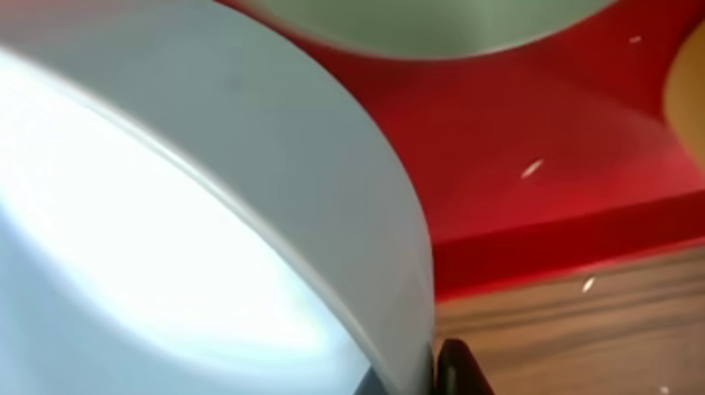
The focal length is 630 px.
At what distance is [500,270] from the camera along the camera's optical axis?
0.220 meters

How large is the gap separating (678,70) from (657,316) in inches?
5.19

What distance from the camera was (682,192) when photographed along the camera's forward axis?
0.743 feet

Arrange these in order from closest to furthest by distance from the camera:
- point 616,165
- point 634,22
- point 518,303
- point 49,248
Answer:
point 49,248 → point 634,22 → point 616,165 → point 518,303

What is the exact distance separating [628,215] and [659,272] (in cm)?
4.6

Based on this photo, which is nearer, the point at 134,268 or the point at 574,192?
the point at 134,268

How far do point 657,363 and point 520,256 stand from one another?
12.9 cm

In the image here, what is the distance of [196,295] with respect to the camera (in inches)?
5.77

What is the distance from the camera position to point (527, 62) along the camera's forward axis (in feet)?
0.599

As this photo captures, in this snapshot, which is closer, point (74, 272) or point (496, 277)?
point (74, 272)

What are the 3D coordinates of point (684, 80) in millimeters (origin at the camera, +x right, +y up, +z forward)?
(103, 36, 182)

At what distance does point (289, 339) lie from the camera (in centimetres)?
14.2

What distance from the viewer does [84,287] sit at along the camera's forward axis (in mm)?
147

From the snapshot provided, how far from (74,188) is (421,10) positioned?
0.297 feet

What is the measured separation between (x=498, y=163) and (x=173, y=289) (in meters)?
0.109

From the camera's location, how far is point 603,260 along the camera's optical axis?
0.220m

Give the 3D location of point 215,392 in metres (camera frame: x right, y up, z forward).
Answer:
(-0.029, -0.042, 0.146)

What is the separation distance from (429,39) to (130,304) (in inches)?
3.74

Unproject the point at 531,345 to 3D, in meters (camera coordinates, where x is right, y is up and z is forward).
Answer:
(0.077, -0.064, 0.268)

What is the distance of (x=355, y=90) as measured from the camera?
18.0cm

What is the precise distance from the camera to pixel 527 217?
22.2 centimetres

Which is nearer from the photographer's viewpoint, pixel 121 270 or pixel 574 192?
pixel 121 270

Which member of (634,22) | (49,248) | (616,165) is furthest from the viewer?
(616,165)
